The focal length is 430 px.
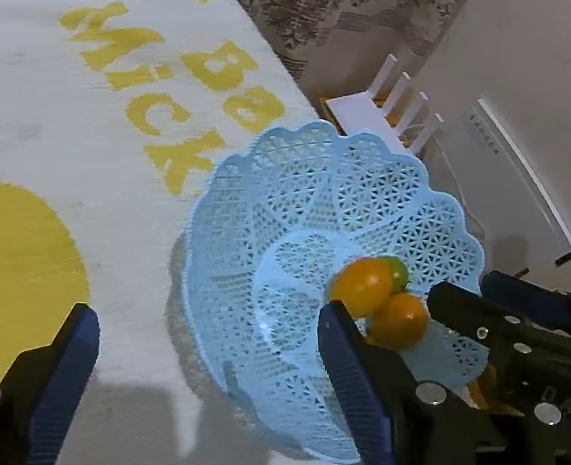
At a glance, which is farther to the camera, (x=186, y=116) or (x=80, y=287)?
(x=186, y=116)

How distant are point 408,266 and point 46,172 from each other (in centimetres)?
27.5

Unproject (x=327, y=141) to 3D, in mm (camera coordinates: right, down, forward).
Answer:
(31, -63, 293)

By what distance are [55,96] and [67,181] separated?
0.266 feet

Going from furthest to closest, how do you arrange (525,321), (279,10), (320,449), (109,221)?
(279,10), (109,221), (320,449), (525,321)

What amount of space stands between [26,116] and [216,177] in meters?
0.173

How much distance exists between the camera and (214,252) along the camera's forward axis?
249 millimetres

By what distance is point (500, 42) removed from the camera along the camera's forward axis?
0.789 meters

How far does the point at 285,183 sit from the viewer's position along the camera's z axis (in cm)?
29.4

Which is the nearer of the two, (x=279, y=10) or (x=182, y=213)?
(x=182, y=213)

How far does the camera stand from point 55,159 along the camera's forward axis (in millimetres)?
271

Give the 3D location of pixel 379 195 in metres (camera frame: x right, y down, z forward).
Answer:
(0.072, -0.027, 0.317)

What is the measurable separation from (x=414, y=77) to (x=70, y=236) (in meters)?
0.993

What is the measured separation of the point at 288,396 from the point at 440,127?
0.941 meters

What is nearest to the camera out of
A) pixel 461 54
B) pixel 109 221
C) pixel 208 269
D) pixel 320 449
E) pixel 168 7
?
pixel 320 449

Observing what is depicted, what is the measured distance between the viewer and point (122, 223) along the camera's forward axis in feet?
0.879

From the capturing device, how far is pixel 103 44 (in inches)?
12.54

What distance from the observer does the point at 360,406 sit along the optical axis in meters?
0.093

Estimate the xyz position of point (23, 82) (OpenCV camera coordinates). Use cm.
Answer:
(-21.2, -12.3, 28.5)

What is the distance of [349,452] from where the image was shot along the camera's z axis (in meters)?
0.198

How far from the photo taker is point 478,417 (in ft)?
0.252

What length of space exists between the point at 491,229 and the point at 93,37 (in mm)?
964

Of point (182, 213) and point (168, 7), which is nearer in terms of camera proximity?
point (182, 213)
